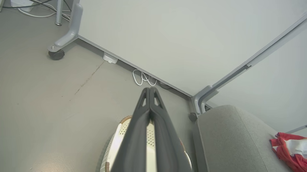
Determine the additional camera distance of pixel (x=153, y=76) over the seat at (x=230, y=138). About 34.9 cm.
Work out whether pixel (x=63, y=153) or pixel (x=256, y=114) is the more distant one. Pixel (x=256, y=114).
Distance of pixel (x=242, y=127) from camera < 31 cm? (Y/N) N.
Camera distance of pixel (x=57, y=132)? About 40.7 cm.
Check whether the distance from the camera to pixel (x=69, y=106) is below 33 cm. (Y/N) N.
Estimate, in the real 3D scene, the distance from the seat at (x=230, y=138) to pixel (x=100, y=115). About 58.5 cm.
What's the straight distance from pixel (x=256, y=114) over to pixel (x=69, y=106)? About 140.9 cm.
Find the distance between pixel (x=100, y=115) and the camera. About 53.1 cm.
